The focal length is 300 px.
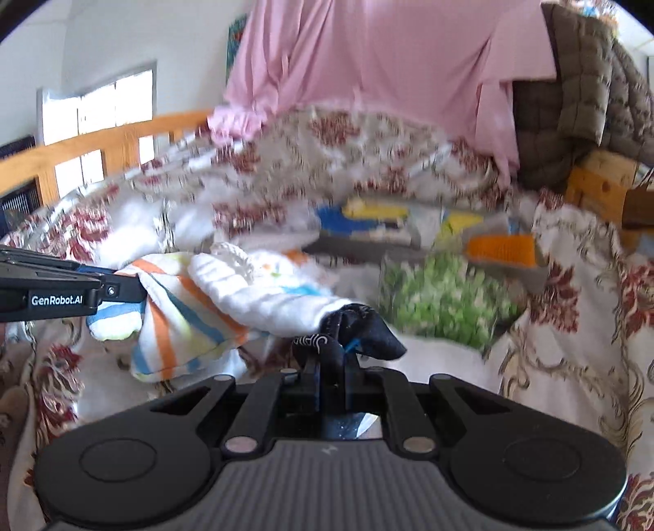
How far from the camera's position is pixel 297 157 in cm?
68.2

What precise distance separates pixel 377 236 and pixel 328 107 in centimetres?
64.8

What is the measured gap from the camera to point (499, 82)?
24.83 inches

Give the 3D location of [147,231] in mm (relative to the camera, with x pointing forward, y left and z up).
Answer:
(370, 261, 74)

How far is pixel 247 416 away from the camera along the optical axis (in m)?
0.064

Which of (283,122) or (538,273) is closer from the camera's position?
(538,273)

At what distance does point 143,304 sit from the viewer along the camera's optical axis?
0.617 feet

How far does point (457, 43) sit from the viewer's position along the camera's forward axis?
797 millimetres

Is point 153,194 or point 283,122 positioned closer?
point 153,194

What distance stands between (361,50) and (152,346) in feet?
3.846

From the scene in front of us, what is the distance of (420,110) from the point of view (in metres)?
0.947

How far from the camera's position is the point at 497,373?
0.750 ft

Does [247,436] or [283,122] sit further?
[283,122]

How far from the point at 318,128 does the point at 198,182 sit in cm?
41.4

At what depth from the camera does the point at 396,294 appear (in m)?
0.301

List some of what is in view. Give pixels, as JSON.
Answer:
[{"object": "white ribbed textile", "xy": [262, 294]}]

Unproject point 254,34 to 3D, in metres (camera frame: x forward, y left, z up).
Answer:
(0.938, 0.328, 1.066)

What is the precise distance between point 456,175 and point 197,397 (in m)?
0.737
